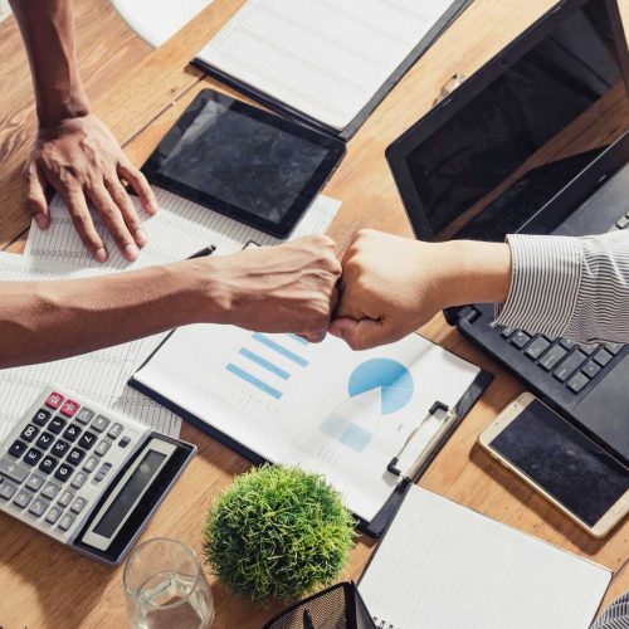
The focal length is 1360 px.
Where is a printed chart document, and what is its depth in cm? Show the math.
Position in the image: (312, 399)
Edges: (139, 371), (438, 422)
Apparent span = √((438 − 139)² + (422 − 371)²) = 303 px
Real span ≈ 33.6 cm
Distance from the camera = focal length × real span ÷ apparent span = 1360 × 33.6 ÷ 303 = 150.8 cm
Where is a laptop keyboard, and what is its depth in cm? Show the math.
Position in the image: (564, 356)
Edges: (501, 335), (604, 367)
Apparent span = √((604 − 501)² + (367 − 335)²) = 108 px
Real span ≈ 12.0 cm
Distance from the camera = focal length × real span ÷ apparent span = 1360 × 12.0 ÷ 108 = 151.1 cm
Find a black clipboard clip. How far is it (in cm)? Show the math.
Position in the image: (428, 447)
Edges: (398, 474), (448, 406)
Apparent span = √((448 − 398)² + (474 − 406)²) = 84 px
Real span ≈ 9.1 cm
Distance from the camera = focal length × real span ÷ apparent span = 1360 × 9.1 ÷ 84 = 147.3 cm
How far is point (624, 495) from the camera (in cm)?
143.9
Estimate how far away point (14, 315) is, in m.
1.41
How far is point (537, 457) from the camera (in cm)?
146.5
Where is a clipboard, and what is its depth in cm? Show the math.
Position in the image: (400, 486)
Edges: (128, 383), (435, 453)
Apparent span = √((435 − 128)² + (453 − 383)²) = 315 px
Real span ≈ 34.1 cm
Distance from the camera = focal length × real span ÷ apparent span = 1360 × 34.1 ÷ 315 = 147.2 cm
